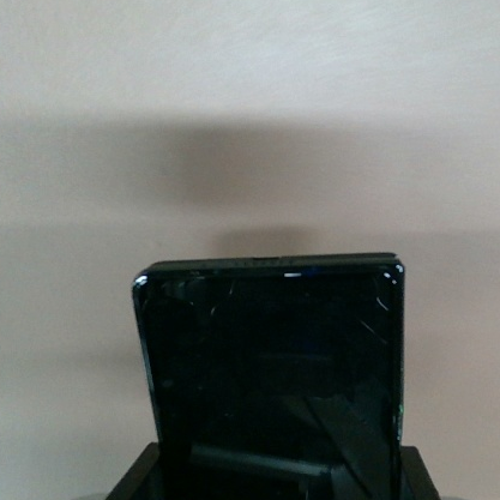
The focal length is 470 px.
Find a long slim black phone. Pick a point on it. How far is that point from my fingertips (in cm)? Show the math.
Where the fingertips would meet: at (282, 462), depth ~ 16.4 cm
Long slim black phone: at (272, 354), depth ~ 12.8 cm
Forward = object depth - fingertip depth = 12.8 - 16.4 = -3.6 cm
Right of the fingertips ~ 0.0 cm
Down from the fingertips ~ -4.4 cm
Straight-line distance = sqrt(forward**2 + right**2 + down**2) = sqrt((-3.6)**2 + 0.0**2 + (-4.4)**2) = 5.7 cm
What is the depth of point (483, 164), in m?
0.184
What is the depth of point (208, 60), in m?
0.162
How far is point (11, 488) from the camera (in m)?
0.231
